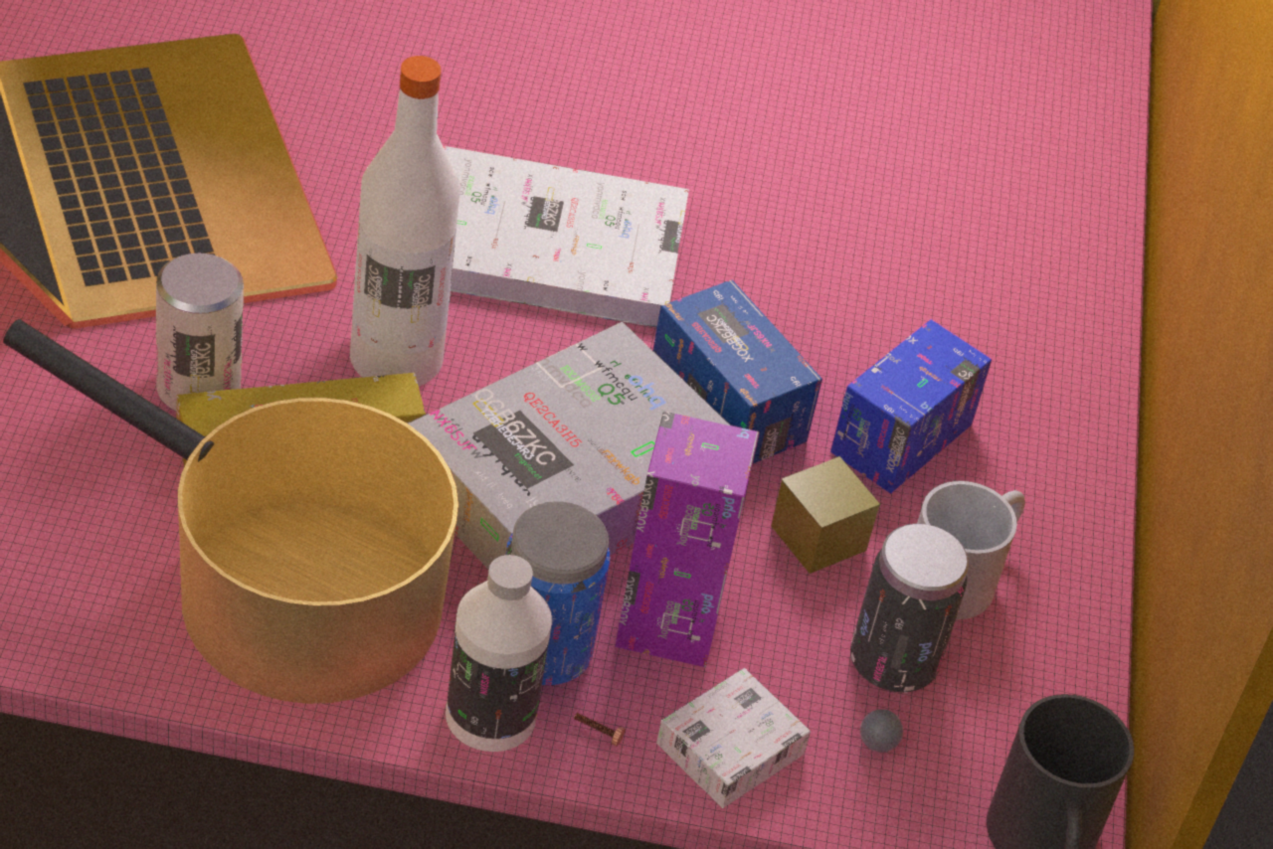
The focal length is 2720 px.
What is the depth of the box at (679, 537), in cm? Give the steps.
Real span: about 7.0 cm
Edges: (636, 528), (732, 549)
Apparent span = sqrt((732 - 636)^2 + (549 - 528)^2) = 98 px
Distance = focal length * real span / apparent span = 2720 * 7.0 / 98 = 194.3 cm
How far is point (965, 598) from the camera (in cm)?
208.5
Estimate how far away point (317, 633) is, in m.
1.910
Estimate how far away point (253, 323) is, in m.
2.230
